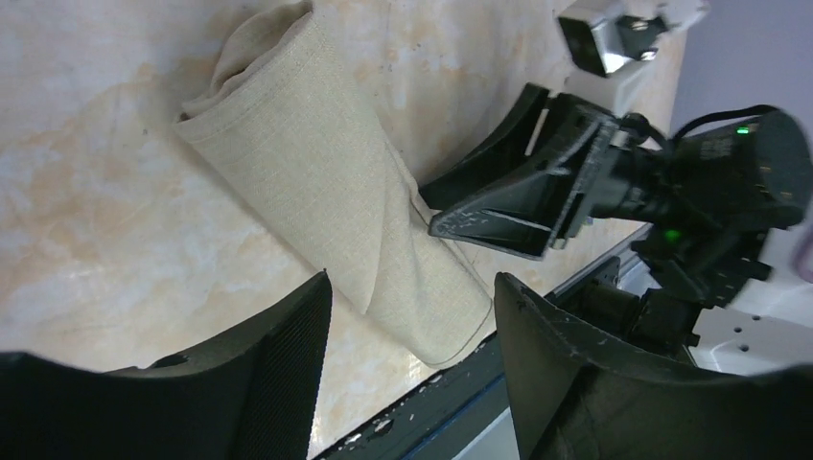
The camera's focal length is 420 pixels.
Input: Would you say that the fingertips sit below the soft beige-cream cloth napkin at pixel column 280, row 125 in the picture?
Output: Yes.
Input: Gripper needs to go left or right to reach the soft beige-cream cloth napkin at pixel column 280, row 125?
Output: Left.
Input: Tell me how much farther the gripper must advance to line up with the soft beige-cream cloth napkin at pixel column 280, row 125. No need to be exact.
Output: 8 cm.
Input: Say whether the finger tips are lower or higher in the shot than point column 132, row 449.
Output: Higher.
